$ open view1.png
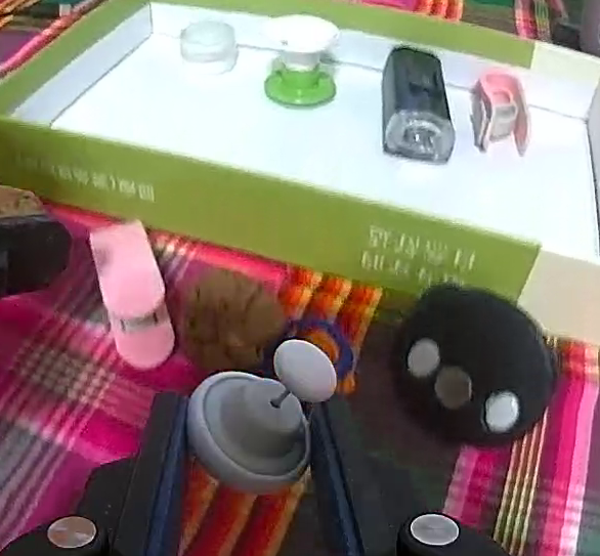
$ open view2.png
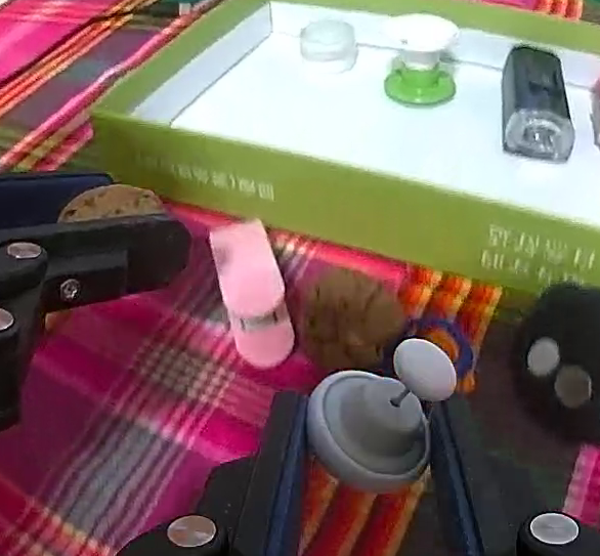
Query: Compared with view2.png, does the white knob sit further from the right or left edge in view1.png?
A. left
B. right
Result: B
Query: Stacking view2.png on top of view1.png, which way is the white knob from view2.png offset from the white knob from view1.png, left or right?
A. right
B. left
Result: A
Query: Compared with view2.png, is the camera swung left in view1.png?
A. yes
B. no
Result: B
